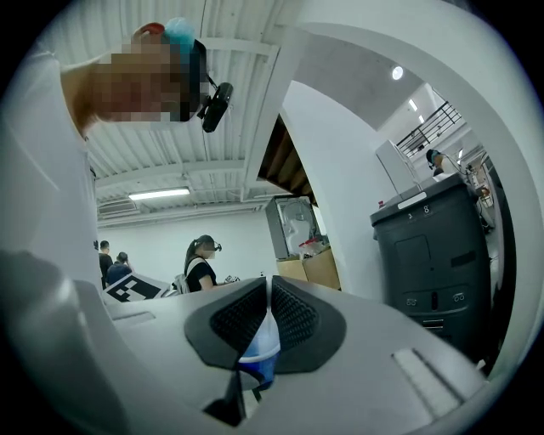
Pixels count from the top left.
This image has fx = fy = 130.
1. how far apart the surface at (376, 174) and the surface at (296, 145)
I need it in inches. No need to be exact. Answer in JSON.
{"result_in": 35}
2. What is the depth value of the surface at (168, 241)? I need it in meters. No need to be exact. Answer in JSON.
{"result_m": 2.58}
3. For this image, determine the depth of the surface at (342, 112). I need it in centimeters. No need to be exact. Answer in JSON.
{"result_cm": 147}
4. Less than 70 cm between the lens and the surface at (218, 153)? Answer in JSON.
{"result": false}
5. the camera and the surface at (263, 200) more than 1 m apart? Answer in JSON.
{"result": true}
